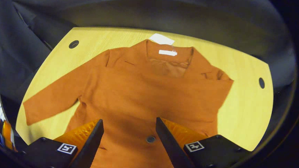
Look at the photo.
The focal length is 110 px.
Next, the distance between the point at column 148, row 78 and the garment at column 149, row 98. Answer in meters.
Roughly 0.06 metres in a straight line.
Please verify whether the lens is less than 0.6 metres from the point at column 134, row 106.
yes
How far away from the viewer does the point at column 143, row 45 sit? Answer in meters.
0.35 metres or so.
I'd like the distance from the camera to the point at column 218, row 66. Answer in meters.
Somewhere near 0.33 metres.
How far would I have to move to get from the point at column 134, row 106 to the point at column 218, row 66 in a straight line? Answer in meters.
Around 0.31 metres, point to point.
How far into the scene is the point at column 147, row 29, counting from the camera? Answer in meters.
It's about 0.41 metres away.
